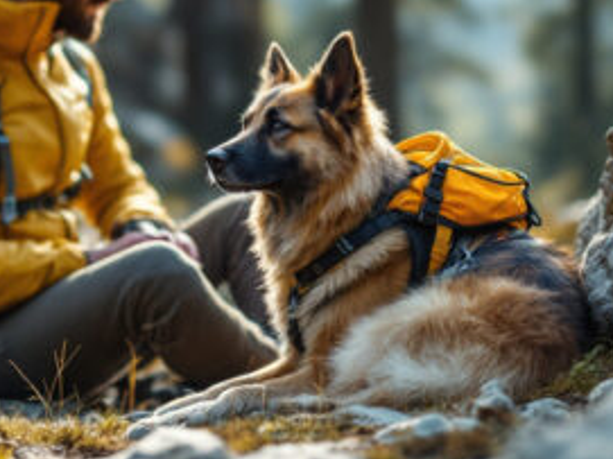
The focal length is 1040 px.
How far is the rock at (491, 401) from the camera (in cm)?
323.0
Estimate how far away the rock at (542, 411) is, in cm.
344.3
